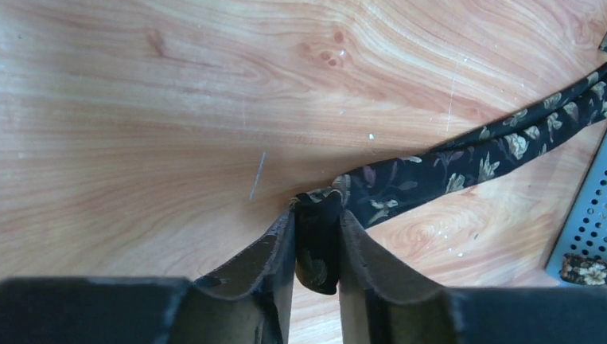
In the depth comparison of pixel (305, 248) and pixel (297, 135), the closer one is pixel (305, 248).
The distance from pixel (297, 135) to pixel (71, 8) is 9.3 cm.
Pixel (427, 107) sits 21.2 cm from the camera.
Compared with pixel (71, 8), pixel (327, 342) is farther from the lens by 13.6 cm.
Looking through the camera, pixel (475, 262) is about 34.7 cm away.
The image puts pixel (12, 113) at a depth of 10.3 cm.
